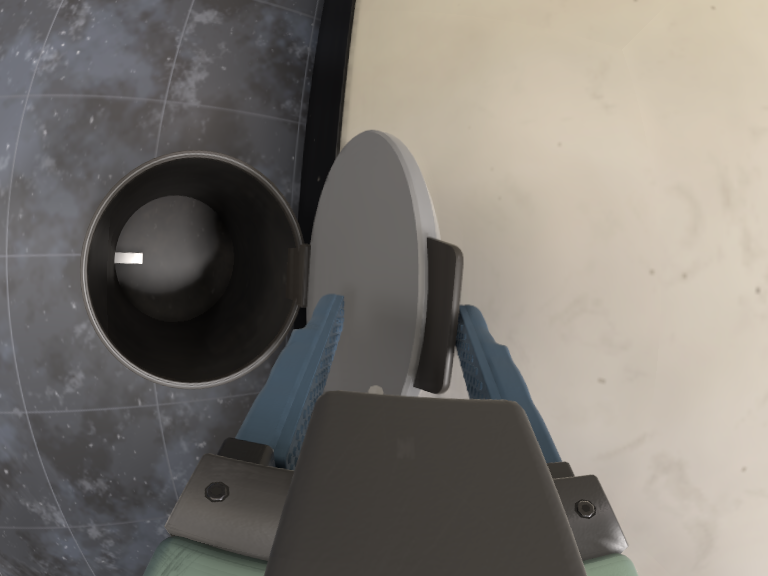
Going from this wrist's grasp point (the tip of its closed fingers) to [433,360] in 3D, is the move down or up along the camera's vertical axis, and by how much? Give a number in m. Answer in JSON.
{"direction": "down", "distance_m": 0.021}

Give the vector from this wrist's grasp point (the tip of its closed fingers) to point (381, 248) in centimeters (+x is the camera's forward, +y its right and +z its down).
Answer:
(4.2, -0.9, -3.7)

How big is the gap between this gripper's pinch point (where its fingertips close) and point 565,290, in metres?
0.214

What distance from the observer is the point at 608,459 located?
0.846 ft

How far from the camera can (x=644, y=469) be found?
0.747 ft

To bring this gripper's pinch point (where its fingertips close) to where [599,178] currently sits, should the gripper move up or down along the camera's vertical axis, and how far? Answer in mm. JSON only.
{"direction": "up", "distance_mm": 113}

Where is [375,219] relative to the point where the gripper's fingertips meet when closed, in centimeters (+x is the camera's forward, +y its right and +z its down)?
(5.2, -1.3, -5.6)

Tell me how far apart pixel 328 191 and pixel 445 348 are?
224 mm

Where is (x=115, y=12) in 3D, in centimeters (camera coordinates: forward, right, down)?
(40.2, -53.9, -55.3)

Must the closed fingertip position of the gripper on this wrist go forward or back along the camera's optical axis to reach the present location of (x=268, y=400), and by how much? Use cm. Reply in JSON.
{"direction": "back", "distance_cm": 7.8}

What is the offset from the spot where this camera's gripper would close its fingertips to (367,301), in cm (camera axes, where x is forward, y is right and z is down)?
(5.9, -1.8, -0.4)

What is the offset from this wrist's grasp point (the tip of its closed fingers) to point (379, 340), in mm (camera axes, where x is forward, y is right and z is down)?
(40, -10, 18)

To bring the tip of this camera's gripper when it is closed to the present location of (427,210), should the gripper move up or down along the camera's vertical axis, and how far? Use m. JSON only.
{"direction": "up", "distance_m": 0.053}

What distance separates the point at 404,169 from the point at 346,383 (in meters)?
0.161

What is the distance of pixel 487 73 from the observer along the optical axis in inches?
14.06

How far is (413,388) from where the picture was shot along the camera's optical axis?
179mm

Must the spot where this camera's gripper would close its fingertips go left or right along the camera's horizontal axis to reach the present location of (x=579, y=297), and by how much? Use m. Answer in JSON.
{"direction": "right", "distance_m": 0.174}

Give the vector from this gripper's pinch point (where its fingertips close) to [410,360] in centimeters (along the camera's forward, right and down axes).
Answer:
(0.6, 0.6, 2.3)

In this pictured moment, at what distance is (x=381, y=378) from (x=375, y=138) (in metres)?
0.157

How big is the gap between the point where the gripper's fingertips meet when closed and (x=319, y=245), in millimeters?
199
